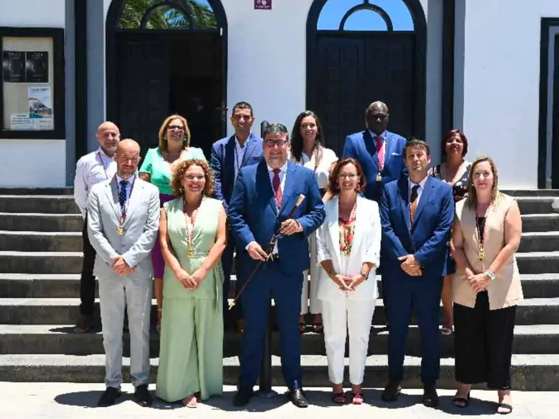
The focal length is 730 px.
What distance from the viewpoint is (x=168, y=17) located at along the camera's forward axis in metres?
9.98

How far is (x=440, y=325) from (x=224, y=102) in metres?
4.67

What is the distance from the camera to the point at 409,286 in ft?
18.4

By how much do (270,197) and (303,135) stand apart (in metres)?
0.93

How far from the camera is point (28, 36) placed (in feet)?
31.4

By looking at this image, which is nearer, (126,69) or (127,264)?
(127,264)

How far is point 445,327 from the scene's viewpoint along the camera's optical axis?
6485 millimetres

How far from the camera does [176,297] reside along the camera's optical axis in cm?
558

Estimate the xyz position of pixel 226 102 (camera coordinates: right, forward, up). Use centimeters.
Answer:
(-72, 991, 145)

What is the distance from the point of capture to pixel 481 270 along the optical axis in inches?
217

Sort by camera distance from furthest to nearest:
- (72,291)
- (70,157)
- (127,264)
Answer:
(70,157) > (72,291) > (127,264)

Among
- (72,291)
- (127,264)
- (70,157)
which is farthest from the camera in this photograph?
(70,157)

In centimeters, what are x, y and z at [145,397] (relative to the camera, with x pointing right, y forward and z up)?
(-102, 560, -144)

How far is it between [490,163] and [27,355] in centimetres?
426

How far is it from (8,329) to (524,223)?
544 centimetres

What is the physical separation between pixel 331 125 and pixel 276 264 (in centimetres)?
488

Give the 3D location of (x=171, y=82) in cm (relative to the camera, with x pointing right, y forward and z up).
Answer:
(-149, 1012, 176)

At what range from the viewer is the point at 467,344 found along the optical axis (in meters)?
5.59

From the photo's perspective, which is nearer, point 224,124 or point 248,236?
point 248,236

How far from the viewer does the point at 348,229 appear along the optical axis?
5676mm

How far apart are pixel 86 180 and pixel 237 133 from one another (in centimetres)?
134

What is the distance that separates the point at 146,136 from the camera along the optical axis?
10085 millimetres

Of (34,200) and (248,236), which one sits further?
(34,200)
